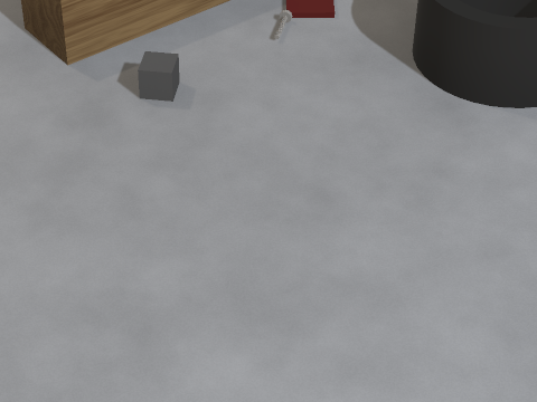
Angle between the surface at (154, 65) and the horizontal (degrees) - 1°
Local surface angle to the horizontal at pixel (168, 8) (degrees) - 90°
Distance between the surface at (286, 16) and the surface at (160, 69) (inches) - 4 inches
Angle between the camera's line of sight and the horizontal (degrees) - 40°
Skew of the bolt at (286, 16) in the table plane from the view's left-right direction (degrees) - 76°
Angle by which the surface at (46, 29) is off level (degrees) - 90°
